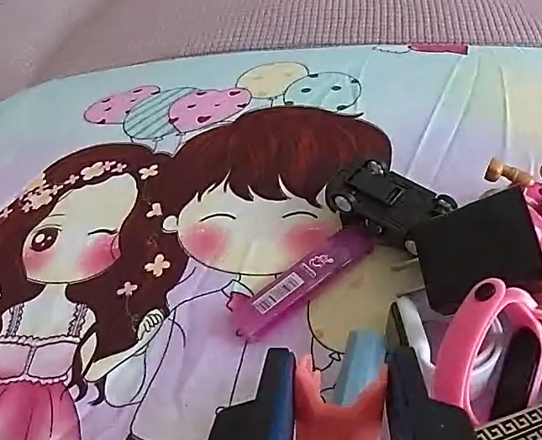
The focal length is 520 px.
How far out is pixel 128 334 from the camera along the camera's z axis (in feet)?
0.831

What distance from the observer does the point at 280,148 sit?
0.330 metres

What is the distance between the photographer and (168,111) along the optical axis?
0.388 meters

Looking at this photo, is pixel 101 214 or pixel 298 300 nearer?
pixel 298 300

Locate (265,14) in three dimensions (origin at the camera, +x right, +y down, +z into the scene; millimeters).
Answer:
(-9, -222, 529)

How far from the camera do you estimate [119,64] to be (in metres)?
0.516

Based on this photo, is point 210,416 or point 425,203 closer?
point 210,416

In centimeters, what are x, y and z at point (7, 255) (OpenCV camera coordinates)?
(-17.1, 2.2, 30.2)

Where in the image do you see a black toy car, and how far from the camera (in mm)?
(388, 196), 257 mm

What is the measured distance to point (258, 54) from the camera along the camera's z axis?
458mm

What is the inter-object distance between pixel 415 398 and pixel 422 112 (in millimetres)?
280

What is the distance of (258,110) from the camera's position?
0.366 metres

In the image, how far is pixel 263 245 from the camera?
0.912 feet

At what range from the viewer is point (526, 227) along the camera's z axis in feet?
0.604

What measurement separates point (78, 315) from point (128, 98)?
220mm

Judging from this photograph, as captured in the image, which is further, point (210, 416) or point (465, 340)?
point (210, 416)

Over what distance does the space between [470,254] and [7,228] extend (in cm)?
28.8

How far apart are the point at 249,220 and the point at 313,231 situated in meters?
0.037
